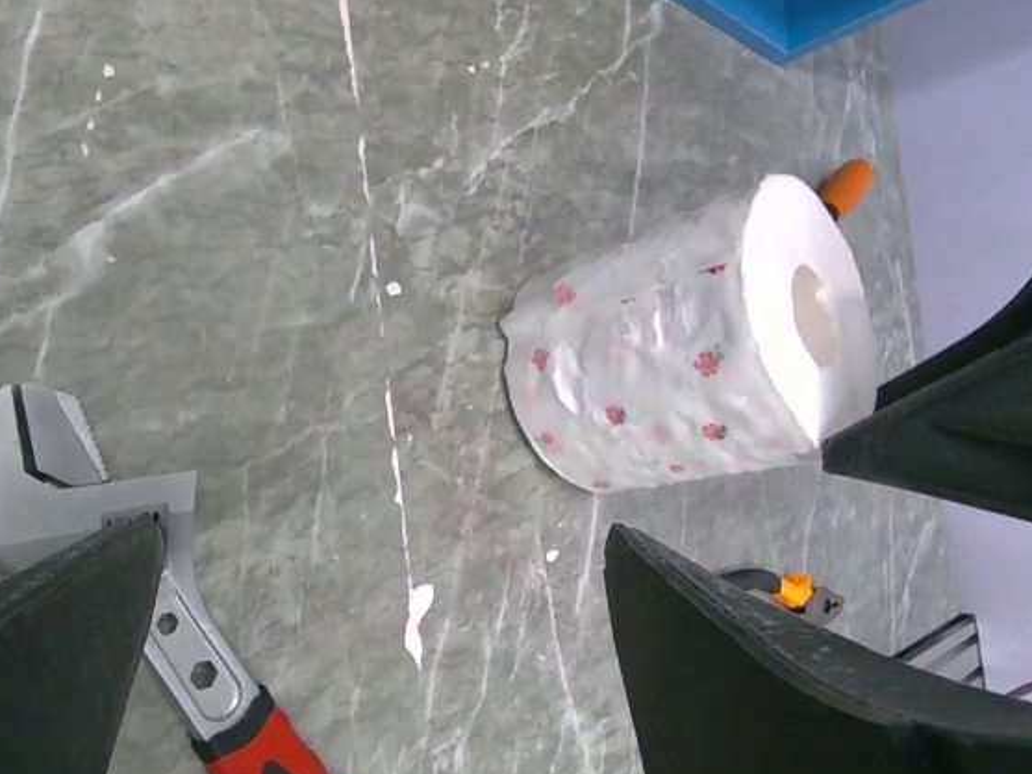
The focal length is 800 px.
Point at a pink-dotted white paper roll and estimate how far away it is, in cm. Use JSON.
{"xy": [693, 347], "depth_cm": 28.7}
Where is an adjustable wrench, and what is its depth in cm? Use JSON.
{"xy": [34, 495], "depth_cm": 22.1}
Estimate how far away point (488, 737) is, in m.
0.338
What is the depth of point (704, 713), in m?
0.102
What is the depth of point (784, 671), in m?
0.083
